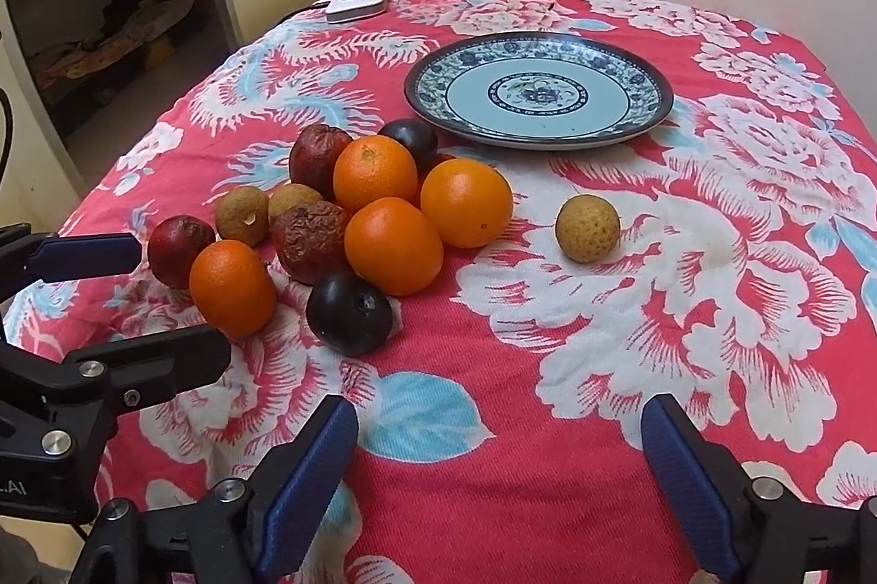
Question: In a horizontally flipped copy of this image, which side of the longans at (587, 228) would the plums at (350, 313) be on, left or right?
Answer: right

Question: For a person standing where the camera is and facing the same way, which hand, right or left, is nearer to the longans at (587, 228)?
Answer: right

